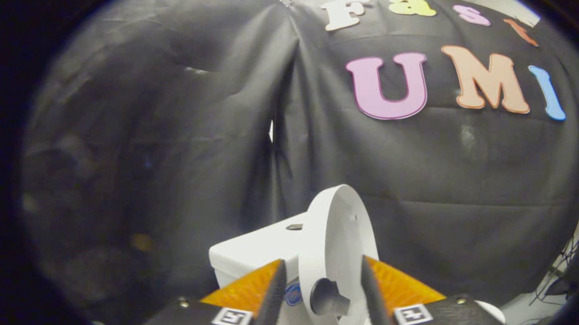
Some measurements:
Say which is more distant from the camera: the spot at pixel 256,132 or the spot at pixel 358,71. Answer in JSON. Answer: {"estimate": "spot at pixel 358,71"}
